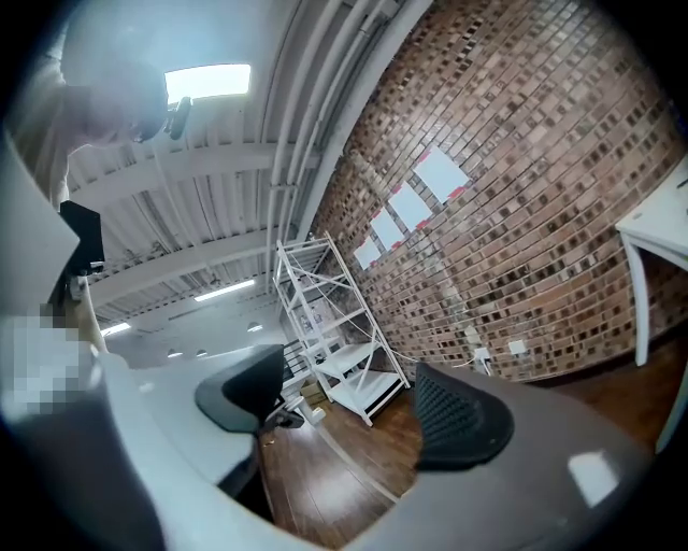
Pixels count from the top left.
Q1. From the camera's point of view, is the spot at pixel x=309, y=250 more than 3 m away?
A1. No

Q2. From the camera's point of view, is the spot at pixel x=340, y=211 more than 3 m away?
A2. No

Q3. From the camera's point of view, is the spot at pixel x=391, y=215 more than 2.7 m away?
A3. No

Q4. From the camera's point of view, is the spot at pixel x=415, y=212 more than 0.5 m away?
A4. Yes

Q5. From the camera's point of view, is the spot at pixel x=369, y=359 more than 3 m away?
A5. No

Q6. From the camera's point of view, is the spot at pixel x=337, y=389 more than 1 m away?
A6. Yes

